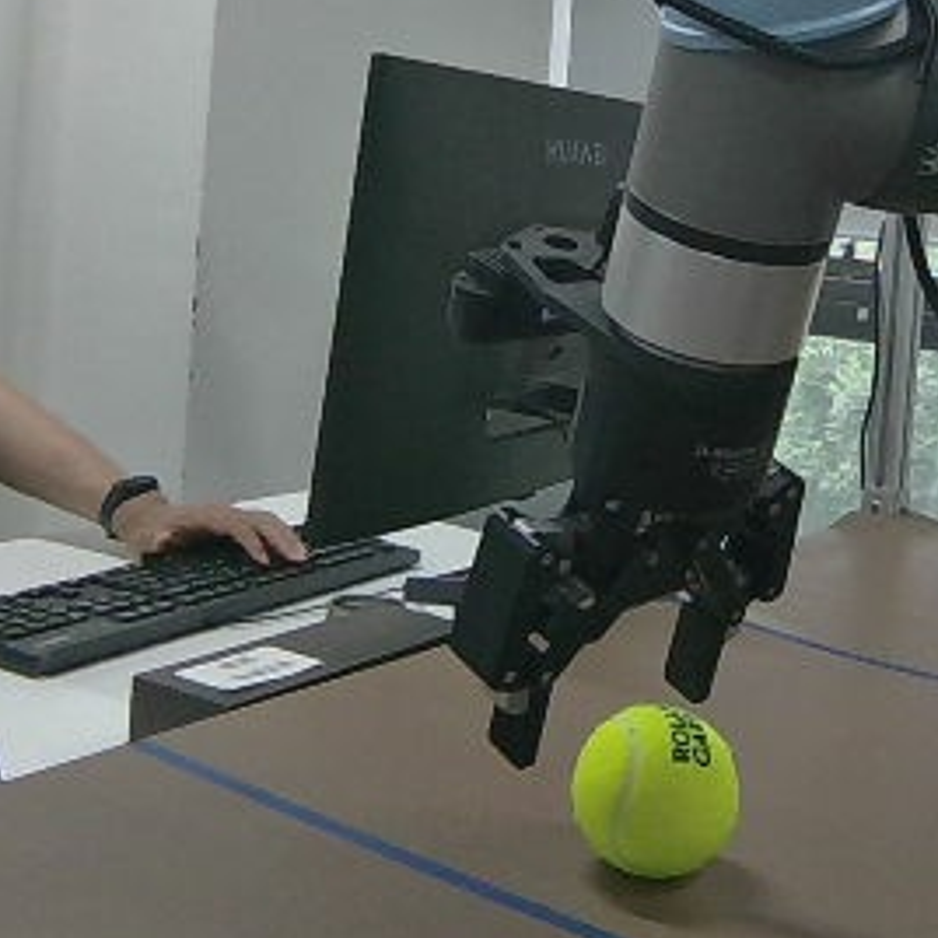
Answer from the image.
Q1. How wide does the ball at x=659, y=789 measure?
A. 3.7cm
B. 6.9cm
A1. B. 6.9cm

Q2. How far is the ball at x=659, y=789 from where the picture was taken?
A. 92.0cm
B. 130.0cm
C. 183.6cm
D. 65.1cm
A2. D. 65.1cm

